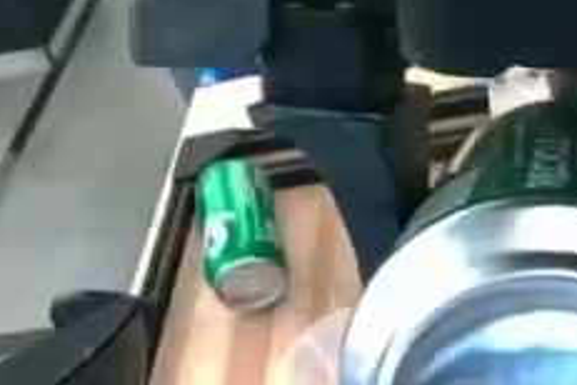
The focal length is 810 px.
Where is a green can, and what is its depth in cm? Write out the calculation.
Position in the image: (246, 258)
Edge pixels: (203, 239), (275, 232)
Size in the image = sqrt((275 - 203)**2 + (239 - 232)**2) = 72 px
Real size ~ 5.8 cm
Distance = focal length * real size / size in the image = 810 * 5.8 / 72 = 65.2 cm
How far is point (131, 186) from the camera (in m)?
2.34
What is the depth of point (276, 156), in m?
0.76
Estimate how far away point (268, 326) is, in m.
0.63
